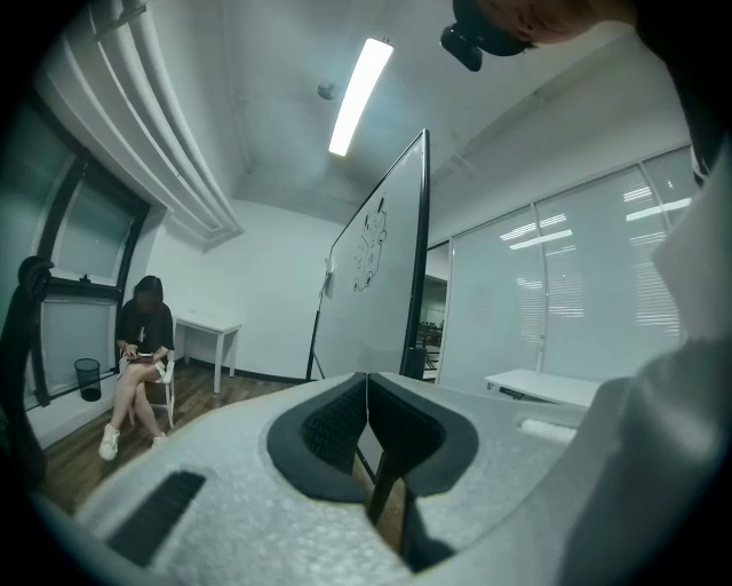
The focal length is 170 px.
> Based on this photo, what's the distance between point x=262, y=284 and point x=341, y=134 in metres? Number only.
2.10
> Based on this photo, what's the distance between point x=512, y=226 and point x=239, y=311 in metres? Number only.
3.54
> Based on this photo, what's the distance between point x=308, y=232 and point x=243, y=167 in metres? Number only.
1.60
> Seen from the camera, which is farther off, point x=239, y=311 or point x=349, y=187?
point x=349, y=187
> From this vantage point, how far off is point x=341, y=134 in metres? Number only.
1.40
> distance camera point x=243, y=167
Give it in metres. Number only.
2.09
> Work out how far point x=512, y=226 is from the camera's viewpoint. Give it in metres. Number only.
1.46
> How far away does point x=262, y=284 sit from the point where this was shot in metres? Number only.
2.23
